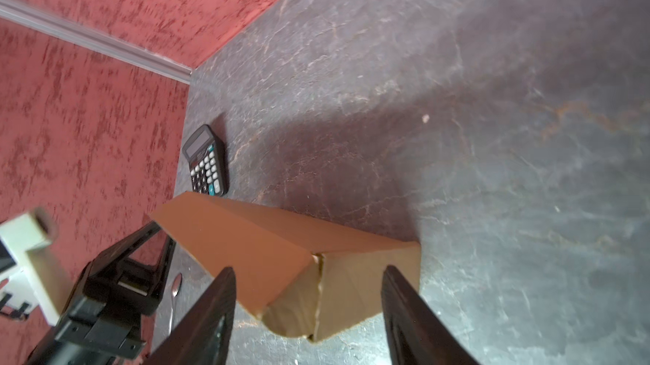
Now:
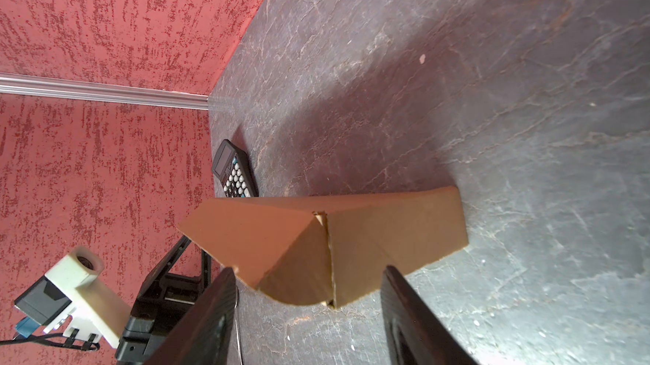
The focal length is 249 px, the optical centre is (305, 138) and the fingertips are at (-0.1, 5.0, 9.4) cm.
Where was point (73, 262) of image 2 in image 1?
[31, 223]
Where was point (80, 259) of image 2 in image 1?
[39, 221]
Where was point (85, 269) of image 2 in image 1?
[42, 233]
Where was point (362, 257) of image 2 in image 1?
[342, 300]
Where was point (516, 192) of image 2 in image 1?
[480, 262]
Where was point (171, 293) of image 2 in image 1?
[126, 278]
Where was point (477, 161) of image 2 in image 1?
[453, 225]
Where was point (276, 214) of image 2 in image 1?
[273, 241]
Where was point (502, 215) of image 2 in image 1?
[464, 278]
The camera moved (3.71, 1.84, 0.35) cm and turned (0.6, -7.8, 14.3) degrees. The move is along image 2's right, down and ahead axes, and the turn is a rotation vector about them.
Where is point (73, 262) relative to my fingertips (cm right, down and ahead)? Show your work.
Match in image 1: (31, 223)
Lens distortion: small
Without the rotation = (31, 223) rotated by (-0.6, 7.8, -14.3) degrees = (120, 270)
Disparity in x = 120 - 73 = 47 px
Pixels from centre = 120 - 305 = -185 px
Depth = (focal length * move right - pixels from centre * move ahead) / disparity = (249 * 3.71 - (-185) * 0.35) / 47 = (923.79 - (-64.75)) / 47 = 988.54 / 47 = 21.0 cm
Right of the camera: about -19.6 cm
Down from the camera: about 9.8 cm
From the fingertips = (right, down, depth) - fingertips = (-19.6, 9.8, 21.0) - (-0.1, 5.0, 9.4) = (-19.5, 4.8, 11.6) cm
Would the fingertips close on that exact spot? no
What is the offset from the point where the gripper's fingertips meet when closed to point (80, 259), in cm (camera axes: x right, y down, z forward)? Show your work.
Match in image 1: (39, 221)
Lens distortion: small
Without the rotation = (39, 221) rotated by (-0.6, 7.8, -14.3) degrees = (126, 267)
Disparity in x = 126 - 80 = 46 px
Pixels from centre = 126 - 305 = -179 px
Depth = (focal length * move right - pixels from centre * move ahead) / disparity = (249 * 3.71 - (-179) * 0.35) / 46 = (923.79 - (-62.65)) / 46 = 986.44 / 46 = 21.4 cm
Right of the camera: about -19.3 cm
Down from the camera: about 9.8 cm
From the fingertips = (right, down, depth) - fingertips = (-19.3, 9.8, 21.4) - (-0.1, 5.0, 9.4) = (-19.2, 4.8, 12.0) cm
Would the fingertips close on that exact spot? no
